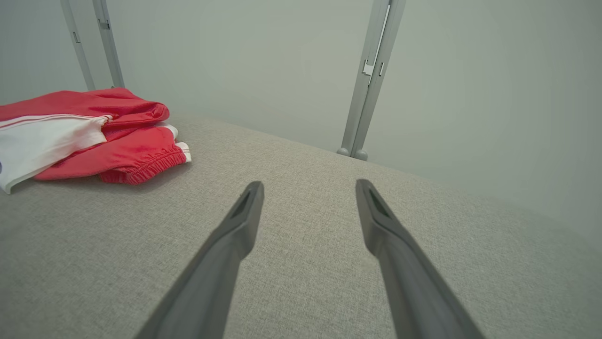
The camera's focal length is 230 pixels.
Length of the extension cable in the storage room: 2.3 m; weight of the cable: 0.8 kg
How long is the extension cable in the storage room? 2.3 m
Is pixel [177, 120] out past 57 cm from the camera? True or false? False.
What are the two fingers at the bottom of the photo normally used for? Gripping and picking things up
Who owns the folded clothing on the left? Can't tell from the photo
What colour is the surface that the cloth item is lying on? Grey
